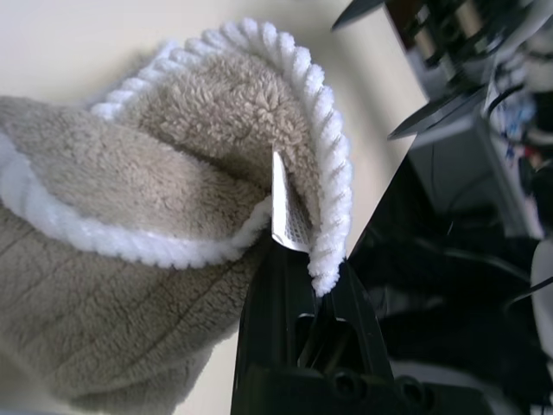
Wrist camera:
**I'd like to know the distance between point [56, 280] and point [90, 327]. Measure in millimetres. Return JSON.**
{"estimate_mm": 19}

**Could you work out the distance between point [40, 192] and point [206, 271]? Measure in millimetres. Return JSON.**
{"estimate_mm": 64}

**point [268, 338] vs point [216, 300], which is further away
Return JSON.**
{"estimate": "point [216, 300]"}

**How far away does point [206, 271] sit from the point where this was shot? Measure in millimetres. Return JSON.**
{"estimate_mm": 120}

**Let me know the depth of point [40, 192]. Measure in millimetres. Return JSON.**
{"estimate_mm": 118}

**Give the depth of point [90, 327] relative to the camera. Measure in millimetres. Return JSON.**
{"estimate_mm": 113}

**What's the distance to point [111, 312] from the camera position? Measure in millimetres. Return JSON.**
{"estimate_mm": 114}

